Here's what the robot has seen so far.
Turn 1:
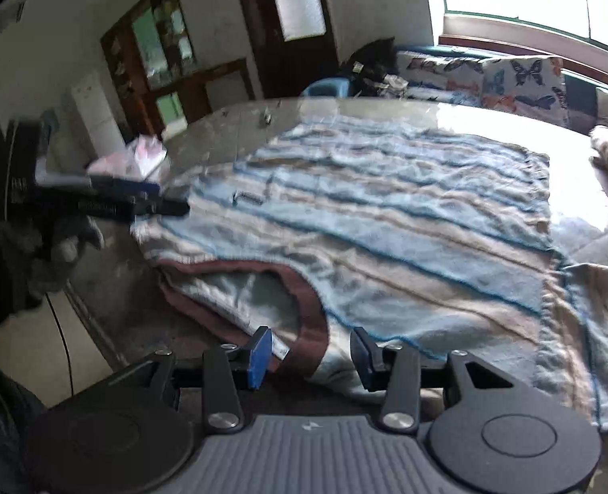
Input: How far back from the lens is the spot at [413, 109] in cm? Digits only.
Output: 52.2
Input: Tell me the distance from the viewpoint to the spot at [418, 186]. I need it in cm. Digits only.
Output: 30.1
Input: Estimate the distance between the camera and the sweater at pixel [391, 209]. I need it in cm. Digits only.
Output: 27.5
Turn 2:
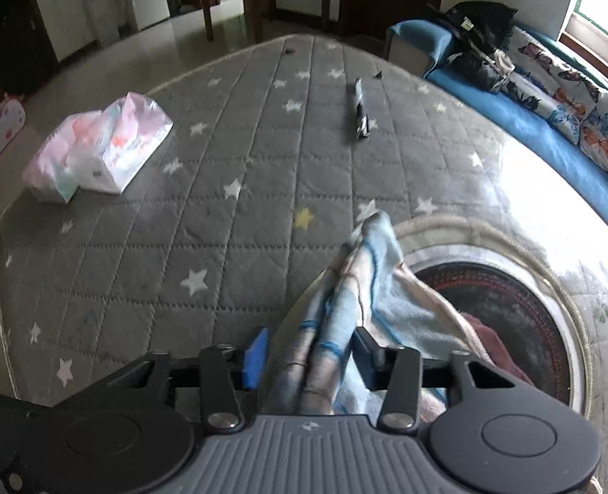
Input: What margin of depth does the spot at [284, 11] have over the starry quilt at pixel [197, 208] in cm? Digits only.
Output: 196.9
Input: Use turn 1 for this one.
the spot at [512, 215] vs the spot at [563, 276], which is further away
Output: spot at [512, 215]
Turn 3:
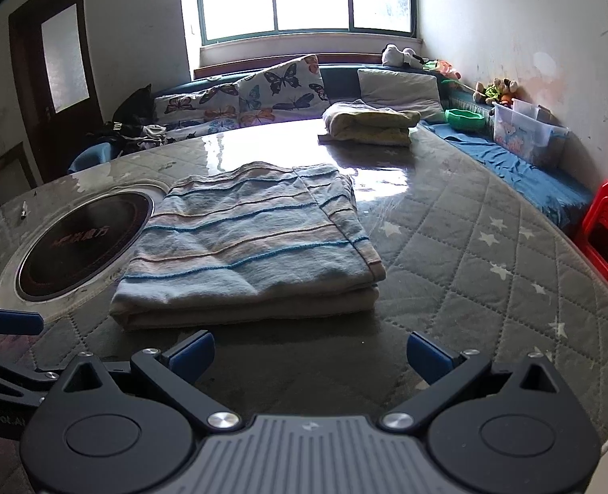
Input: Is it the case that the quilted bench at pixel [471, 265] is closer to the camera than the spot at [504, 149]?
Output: yes
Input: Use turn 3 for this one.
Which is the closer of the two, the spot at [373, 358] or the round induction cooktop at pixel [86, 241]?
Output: spot at [373, 358]
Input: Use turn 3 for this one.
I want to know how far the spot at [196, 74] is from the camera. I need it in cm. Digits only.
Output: 195.2
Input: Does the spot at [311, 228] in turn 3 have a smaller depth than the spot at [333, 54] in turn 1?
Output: yes
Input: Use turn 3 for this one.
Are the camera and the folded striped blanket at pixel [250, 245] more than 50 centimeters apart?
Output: no
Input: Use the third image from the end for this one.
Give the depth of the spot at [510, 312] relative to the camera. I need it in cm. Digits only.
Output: 16.1
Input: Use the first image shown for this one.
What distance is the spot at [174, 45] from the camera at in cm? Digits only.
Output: 276.8
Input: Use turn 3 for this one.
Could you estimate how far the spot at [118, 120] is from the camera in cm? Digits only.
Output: 162.9
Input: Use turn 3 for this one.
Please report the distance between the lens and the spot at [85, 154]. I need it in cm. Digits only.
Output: 123.1
